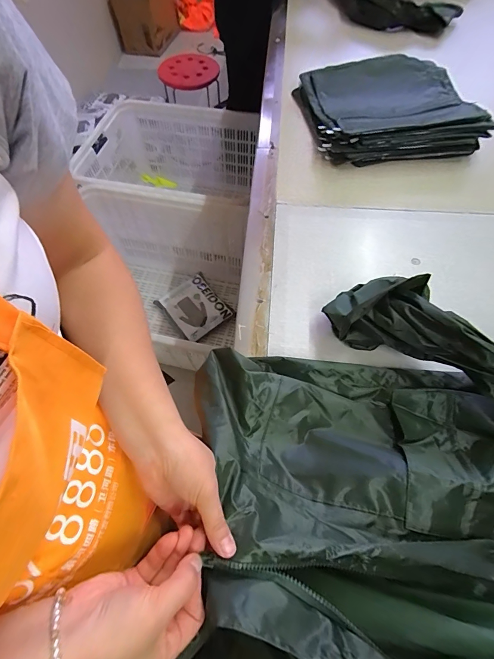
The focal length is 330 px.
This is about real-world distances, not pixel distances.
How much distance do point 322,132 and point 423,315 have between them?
0.469m

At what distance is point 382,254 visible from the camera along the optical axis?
1.820 ft

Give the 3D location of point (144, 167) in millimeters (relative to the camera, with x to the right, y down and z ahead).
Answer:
(-550, -871, 1711)

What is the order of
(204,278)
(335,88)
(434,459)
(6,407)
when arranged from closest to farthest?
(6,407) < (434,459) < (335,88) < (204,278)

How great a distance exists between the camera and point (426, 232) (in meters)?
0.577

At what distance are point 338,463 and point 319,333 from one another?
7.47 inches

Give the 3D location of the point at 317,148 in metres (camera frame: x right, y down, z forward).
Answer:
(0.146, -0.375, 0.673)

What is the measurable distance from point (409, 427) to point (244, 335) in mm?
242

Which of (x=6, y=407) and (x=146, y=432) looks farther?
(x=146, y=432)

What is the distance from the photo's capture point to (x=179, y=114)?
1.511 metres

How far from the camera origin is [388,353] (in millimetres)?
483

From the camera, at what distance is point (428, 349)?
1.346 ft

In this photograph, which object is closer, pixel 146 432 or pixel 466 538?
pixel 146 432

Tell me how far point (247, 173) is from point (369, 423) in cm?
151.2

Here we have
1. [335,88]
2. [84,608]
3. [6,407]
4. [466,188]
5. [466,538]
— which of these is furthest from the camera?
[335,88]

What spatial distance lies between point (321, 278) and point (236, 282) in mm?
908

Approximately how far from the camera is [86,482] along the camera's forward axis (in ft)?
0.908

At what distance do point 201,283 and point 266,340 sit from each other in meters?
0.962

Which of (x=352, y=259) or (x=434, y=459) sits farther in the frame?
(x=352, y=259)

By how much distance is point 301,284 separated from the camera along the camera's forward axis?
1.758ft

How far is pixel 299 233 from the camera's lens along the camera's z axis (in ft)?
1.905

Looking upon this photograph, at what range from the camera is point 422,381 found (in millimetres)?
448

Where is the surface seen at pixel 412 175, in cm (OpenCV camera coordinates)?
(32.5, -30.4, 64.9)
